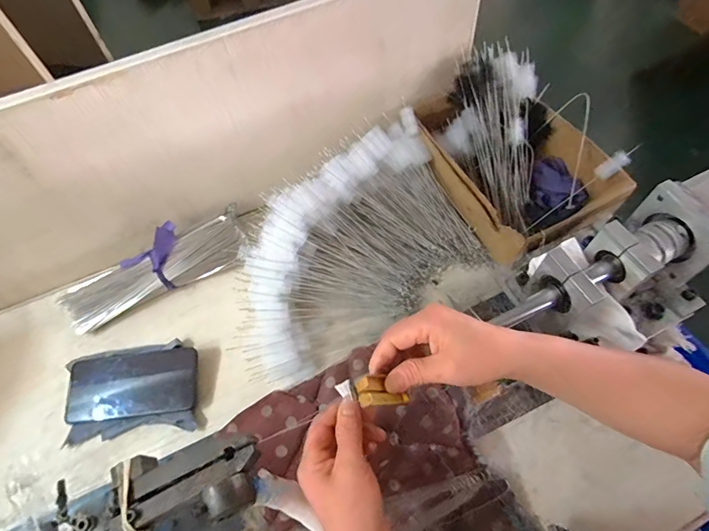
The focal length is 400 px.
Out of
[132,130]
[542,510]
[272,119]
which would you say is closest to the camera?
[542,510]

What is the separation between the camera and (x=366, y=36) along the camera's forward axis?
0.522 meters

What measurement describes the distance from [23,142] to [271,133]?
275mm

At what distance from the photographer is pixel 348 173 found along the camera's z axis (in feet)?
1.903

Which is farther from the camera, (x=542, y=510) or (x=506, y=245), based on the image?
(x=506, y=245)

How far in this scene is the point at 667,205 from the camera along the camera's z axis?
404 millimetres

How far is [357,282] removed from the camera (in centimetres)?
53.8

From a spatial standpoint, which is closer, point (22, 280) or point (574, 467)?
point (574, 467)

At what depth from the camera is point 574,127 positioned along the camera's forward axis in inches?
22.56

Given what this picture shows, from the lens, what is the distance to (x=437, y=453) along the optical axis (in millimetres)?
435

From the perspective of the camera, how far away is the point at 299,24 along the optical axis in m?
0.456

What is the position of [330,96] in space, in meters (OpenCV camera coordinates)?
(-0.033, -0.231, 0.543)

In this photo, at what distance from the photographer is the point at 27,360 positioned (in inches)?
21.55

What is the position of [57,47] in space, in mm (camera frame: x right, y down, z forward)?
(-1430, -1051, 1912)

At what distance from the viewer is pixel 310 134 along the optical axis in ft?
1.869

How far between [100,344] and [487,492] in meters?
0.527

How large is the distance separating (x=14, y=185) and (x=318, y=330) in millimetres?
397

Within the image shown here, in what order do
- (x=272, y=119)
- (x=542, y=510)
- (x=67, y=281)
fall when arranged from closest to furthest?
(x=542, y=510), (x=272, y=119), (x=67, y=281)

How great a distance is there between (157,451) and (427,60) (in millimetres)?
637

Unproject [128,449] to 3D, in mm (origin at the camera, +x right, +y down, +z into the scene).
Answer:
(-275, 223, 482)

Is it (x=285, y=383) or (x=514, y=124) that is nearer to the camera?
(x=285, y=383)

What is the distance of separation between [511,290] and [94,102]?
1.681 ft

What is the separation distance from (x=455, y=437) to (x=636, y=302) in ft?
0.841
